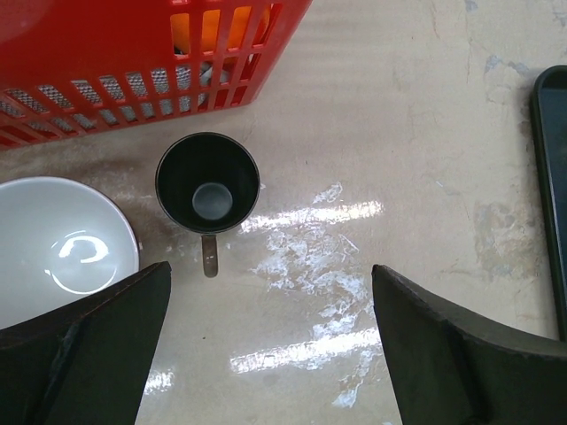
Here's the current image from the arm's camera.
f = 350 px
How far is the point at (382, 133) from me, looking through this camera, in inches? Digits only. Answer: 13.7
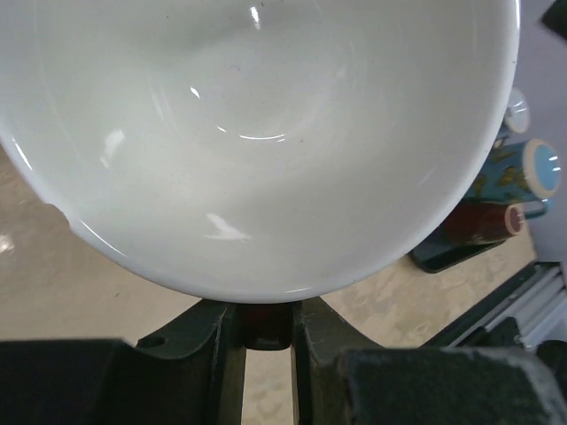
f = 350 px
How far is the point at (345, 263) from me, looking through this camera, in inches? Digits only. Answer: 3.9
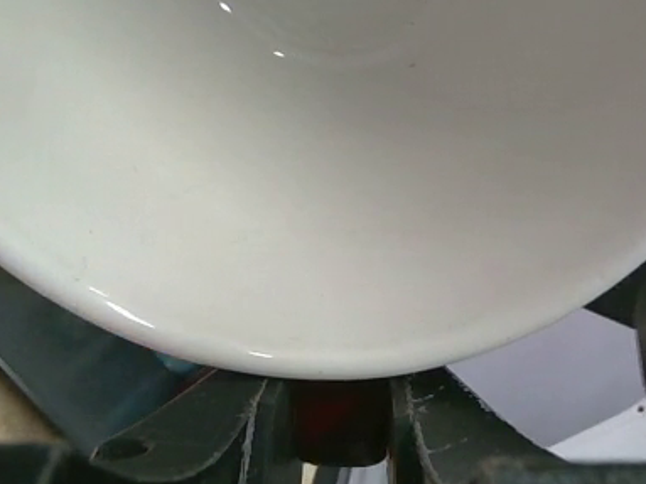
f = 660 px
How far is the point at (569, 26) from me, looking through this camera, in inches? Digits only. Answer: 4.2
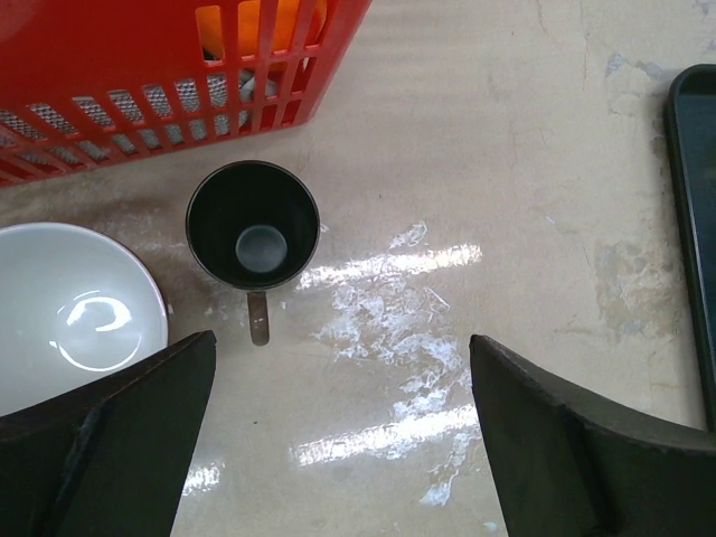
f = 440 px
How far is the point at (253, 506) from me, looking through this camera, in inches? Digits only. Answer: 11.3
